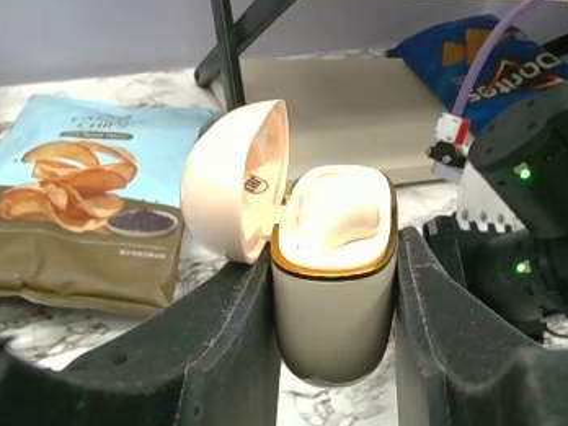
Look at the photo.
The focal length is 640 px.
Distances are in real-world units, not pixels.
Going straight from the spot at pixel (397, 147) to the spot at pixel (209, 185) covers 23.3 inches.
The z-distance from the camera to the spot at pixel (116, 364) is 3.0 inches.
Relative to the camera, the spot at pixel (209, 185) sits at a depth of 4.4 inches.
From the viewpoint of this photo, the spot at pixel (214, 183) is 4.3 inches away.
